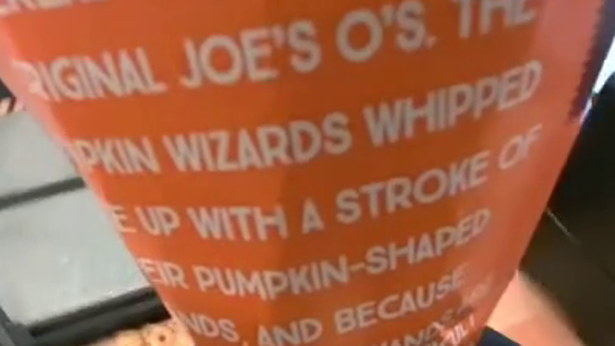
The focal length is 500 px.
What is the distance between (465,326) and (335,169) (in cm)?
3.2

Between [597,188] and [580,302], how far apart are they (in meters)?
0.083

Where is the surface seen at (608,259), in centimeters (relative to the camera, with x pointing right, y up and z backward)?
(18.8, -5.4, -31.2)

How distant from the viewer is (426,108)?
0.142ft

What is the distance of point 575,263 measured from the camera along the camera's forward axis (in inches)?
13.24

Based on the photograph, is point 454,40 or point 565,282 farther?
point 565,282

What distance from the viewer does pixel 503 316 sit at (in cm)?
36.3

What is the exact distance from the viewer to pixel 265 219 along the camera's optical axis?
45 mm

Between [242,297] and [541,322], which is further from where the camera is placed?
[541,322]

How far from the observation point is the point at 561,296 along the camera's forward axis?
35.3 cm

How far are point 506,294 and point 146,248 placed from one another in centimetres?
37.9

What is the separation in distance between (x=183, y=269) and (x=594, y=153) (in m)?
0.324

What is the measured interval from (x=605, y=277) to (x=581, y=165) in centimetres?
7.3

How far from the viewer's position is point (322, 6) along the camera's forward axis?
0.038 m

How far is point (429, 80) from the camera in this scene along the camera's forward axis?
4.2 cm

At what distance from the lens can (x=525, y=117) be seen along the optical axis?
48mm

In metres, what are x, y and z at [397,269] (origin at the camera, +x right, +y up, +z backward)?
(0.009, -0.010, -0.052)

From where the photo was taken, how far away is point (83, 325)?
0.335m

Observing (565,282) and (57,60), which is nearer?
(57,60)

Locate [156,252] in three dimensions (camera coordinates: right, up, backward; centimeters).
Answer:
(-1.6, -0.8, -5.0)
